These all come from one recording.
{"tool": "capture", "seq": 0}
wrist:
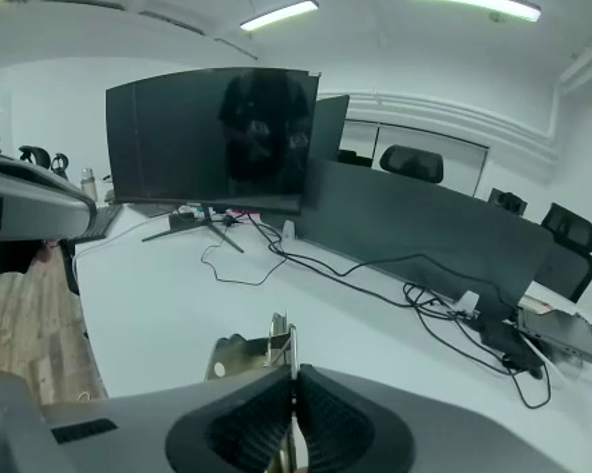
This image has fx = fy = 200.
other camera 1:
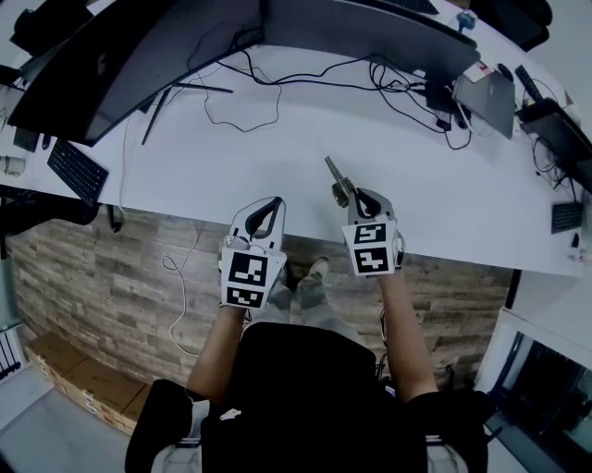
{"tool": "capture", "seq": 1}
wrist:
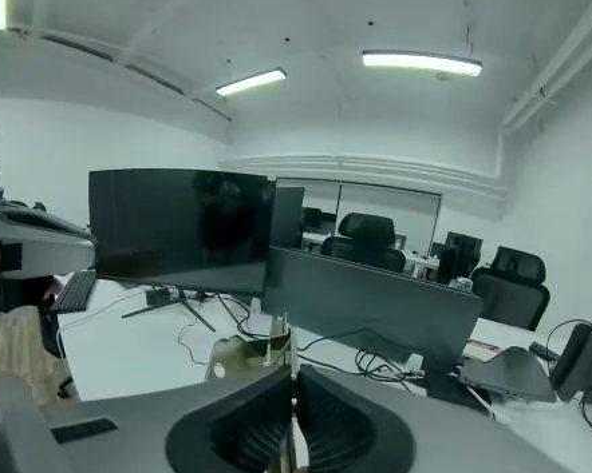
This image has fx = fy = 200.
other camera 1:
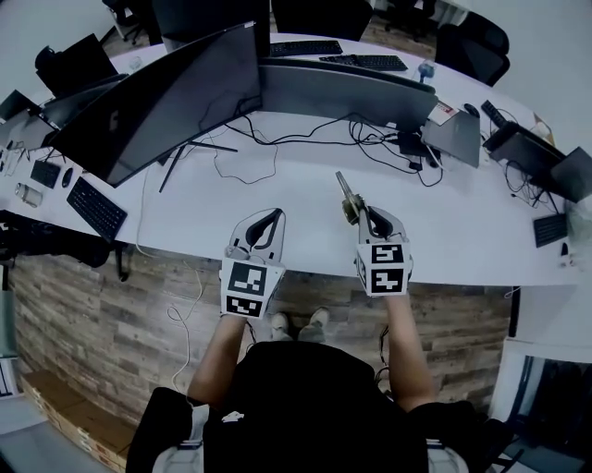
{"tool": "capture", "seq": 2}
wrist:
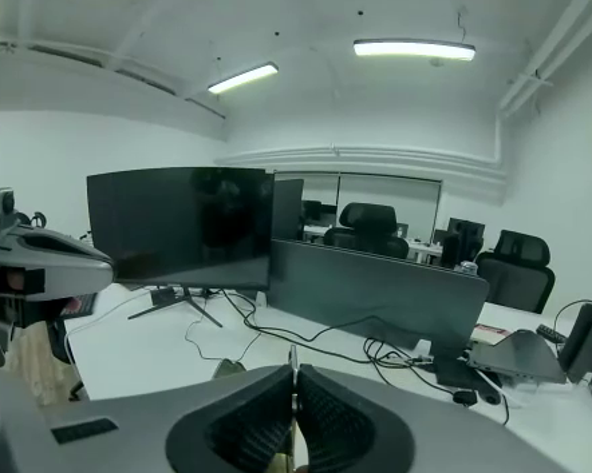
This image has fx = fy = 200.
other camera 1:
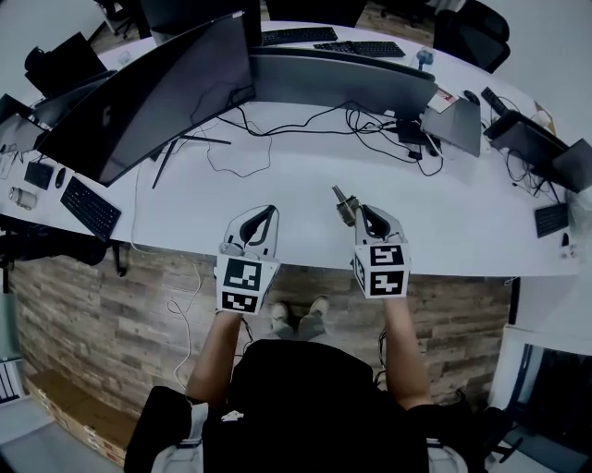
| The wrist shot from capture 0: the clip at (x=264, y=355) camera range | 12 cm |
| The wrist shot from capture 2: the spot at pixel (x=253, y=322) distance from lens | 60 cm |
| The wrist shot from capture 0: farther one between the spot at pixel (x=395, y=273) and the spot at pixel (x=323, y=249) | The spot at pixel (x=323, y=249) |
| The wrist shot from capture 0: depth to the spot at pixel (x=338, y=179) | 53 cm |
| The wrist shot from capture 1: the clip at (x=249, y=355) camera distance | 11 cm |
